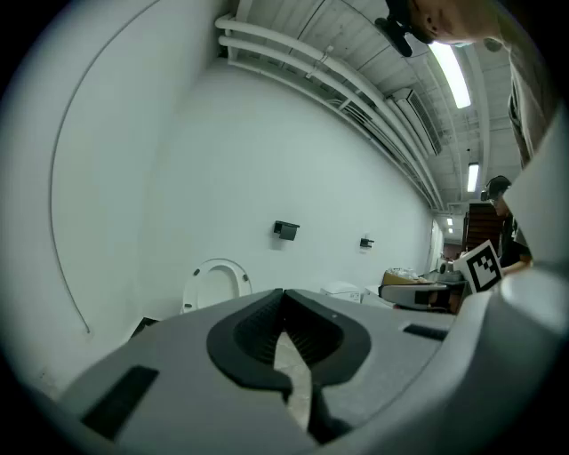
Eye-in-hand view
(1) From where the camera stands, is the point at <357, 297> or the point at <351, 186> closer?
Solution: The point at <357, 297>.
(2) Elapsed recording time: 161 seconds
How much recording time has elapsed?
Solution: The elapsed recording time is 161 seconds.
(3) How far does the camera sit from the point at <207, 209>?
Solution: 36.3in.
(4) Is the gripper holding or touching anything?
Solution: unclear; a pale strip shows between the jaws
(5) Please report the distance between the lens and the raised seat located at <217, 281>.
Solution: 26.9in.
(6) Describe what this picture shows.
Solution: A wide-angle view from a gripper shows a white-walled room with a raised toilet seat, pipes near the ceiling, and people on the right, one of them near a black-and-white marker.
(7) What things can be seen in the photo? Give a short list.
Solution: toilet seat, white walls, pipes, ceiling lights, people, black-and-white marker, dark gripper jaws
